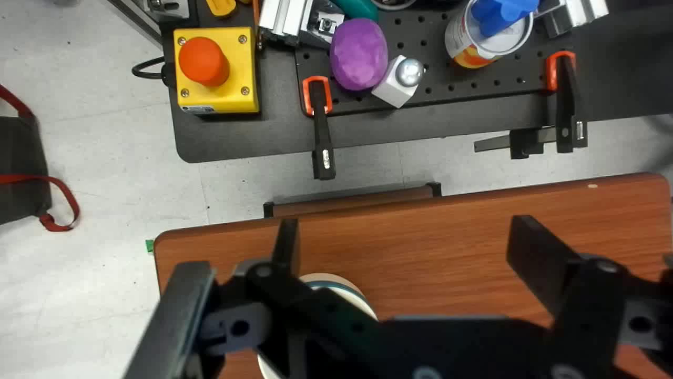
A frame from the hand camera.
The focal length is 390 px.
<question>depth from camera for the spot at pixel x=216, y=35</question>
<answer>approximately 0.377 m</answer>
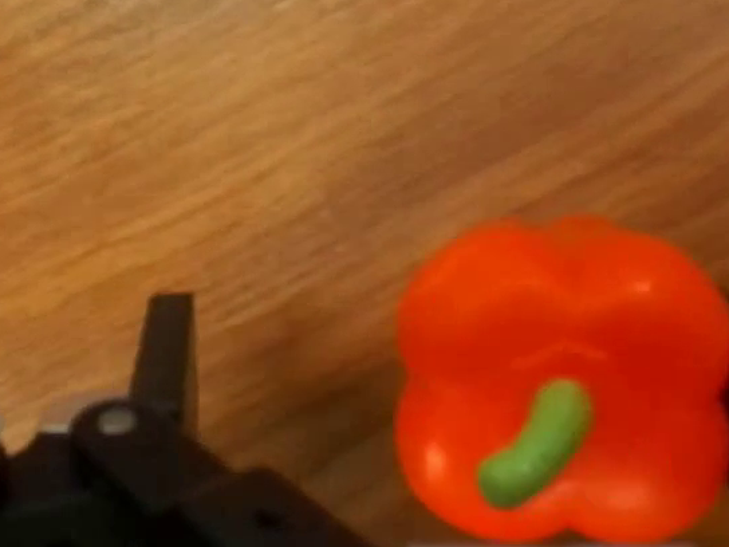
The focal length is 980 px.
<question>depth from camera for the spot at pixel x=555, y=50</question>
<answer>approximately 0.188 m</answer>
